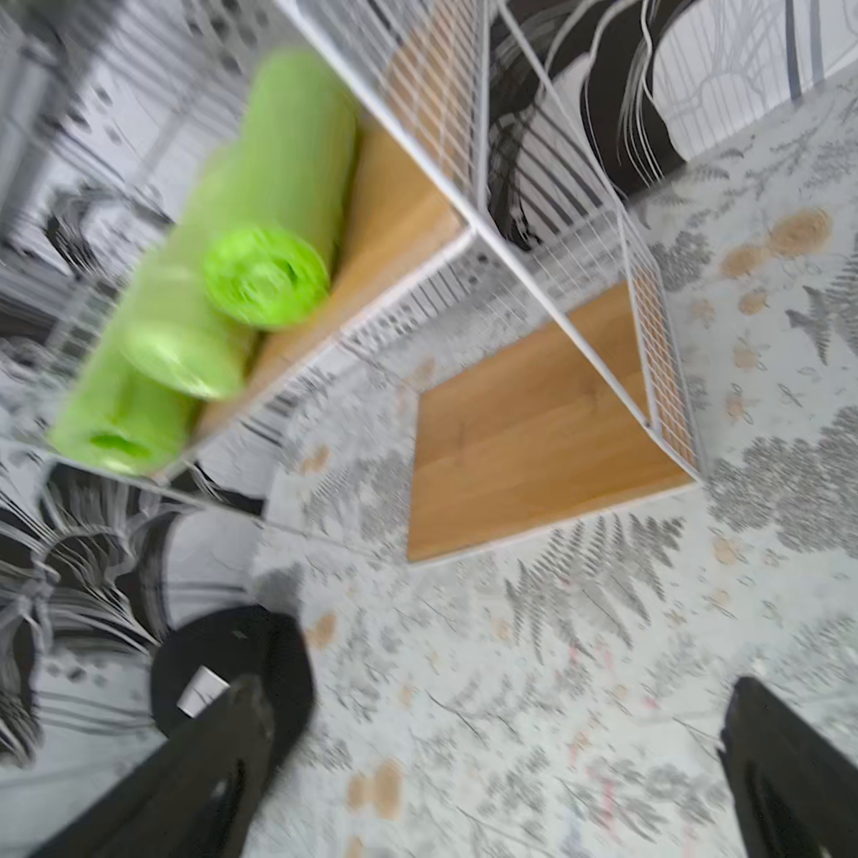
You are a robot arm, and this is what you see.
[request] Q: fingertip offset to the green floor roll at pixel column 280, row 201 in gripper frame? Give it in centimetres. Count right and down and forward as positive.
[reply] -9.0, -7.8, 15.2
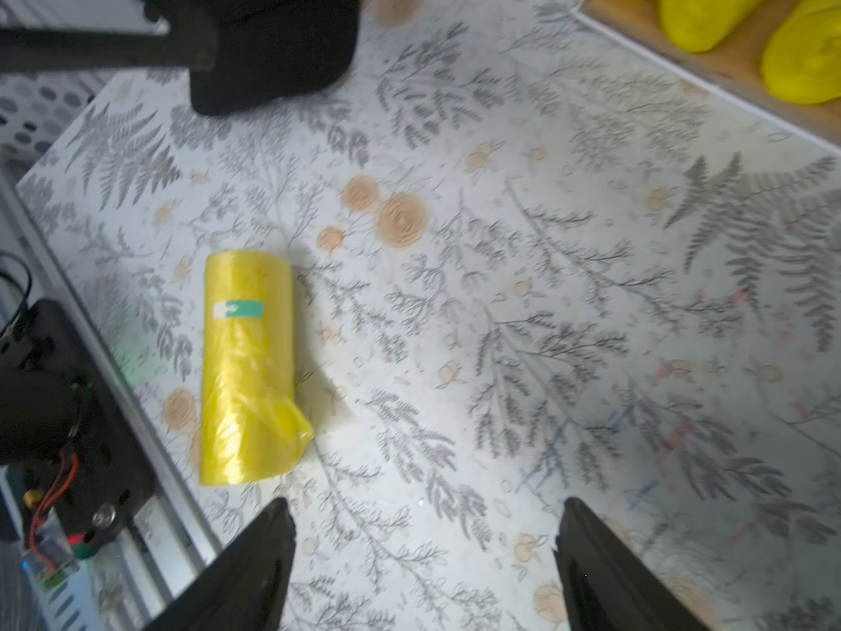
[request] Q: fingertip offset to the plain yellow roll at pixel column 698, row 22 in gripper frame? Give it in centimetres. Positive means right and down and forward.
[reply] 15.2, -13.7, 18.5
